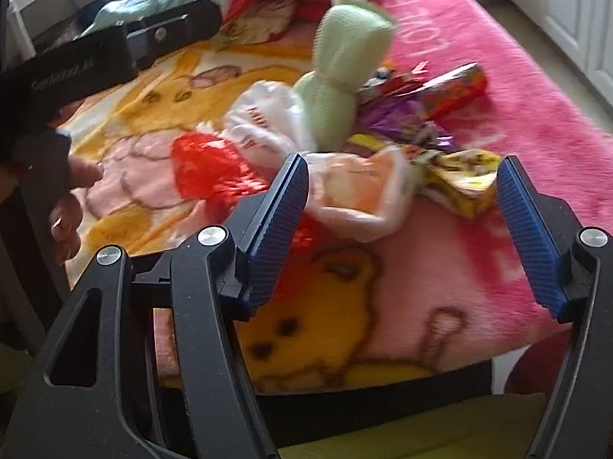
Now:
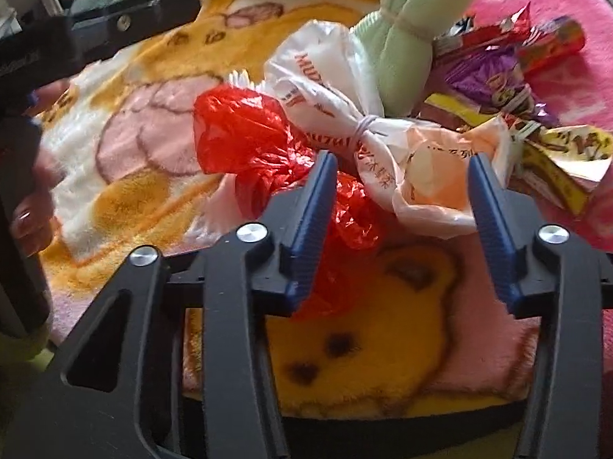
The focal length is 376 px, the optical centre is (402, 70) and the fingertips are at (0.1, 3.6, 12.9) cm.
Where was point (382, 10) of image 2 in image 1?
[315, 70]
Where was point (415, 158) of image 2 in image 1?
[334, 179]
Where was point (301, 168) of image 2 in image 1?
[251, 190]
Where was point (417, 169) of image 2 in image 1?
[338, 188]
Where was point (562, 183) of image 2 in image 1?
[453, 195]
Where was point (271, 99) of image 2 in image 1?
[230, 142]
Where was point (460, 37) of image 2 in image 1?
[377, 88]
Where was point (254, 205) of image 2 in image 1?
[217, 219]
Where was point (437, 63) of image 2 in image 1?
[362, 109]
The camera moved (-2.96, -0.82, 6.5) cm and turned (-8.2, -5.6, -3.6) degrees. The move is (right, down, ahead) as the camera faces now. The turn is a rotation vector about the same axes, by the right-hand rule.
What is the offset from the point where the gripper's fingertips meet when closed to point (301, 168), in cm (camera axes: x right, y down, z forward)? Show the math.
Match in image 1: (251, 190)
Lens distortion: too large to triangulate
Depth ≈ 17.4 cm
Right of the camera ≈ -5.0 cm
Down from the camera ≈ 4.8 cm
Offset = (right, down, depth) − fingertips = (-5.0, 4.8, 17.4) − (0.1, 3.6, 12.9) = (-5.1, 1.2, 4.5) cm
Between the fingers? no
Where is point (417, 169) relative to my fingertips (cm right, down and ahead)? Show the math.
Match in image 1: (338, 188)
Lens distortion: too large to triangulate
Depth ≈ 16.0 cm
Right of the camera ≈ 0.6 cm
Down from the camera ≈ 4.4 cm
Offset = (right, down, depth) − fingertips = (0.6, 4.4, 16.0) − (0.1, 3.6, 12.9) = (0.5, 0.8, 3.1) cm
Between the fingers? no
